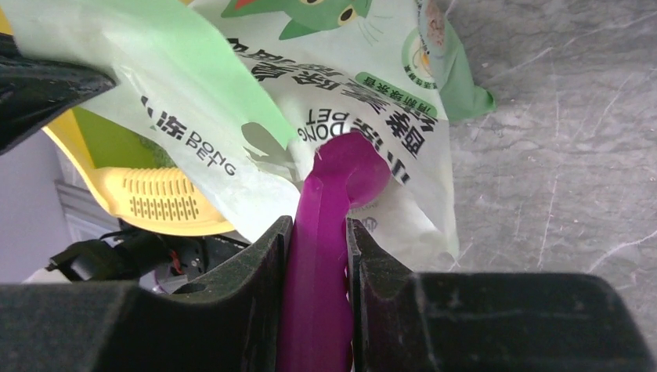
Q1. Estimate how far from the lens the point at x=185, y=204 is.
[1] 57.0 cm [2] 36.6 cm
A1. [2]

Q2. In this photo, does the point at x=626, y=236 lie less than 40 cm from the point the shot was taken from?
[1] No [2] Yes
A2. [2]

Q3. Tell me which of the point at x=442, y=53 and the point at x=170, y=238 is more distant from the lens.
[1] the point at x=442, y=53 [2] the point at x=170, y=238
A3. [2]

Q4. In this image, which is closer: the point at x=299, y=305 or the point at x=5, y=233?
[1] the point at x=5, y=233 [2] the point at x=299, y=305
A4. [2]

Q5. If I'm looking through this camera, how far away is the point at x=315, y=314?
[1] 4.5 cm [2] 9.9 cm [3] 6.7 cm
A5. [2]

